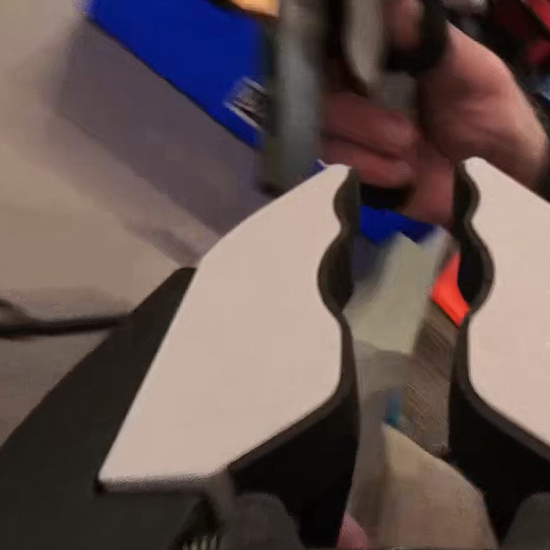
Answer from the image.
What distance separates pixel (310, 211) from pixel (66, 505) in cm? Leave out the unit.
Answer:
6
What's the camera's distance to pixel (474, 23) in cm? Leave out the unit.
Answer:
206
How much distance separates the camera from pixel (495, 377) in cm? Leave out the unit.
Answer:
7
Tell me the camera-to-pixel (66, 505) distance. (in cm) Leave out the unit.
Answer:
7
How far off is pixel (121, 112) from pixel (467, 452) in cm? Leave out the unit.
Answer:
33
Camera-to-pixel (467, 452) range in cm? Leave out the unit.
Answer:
7
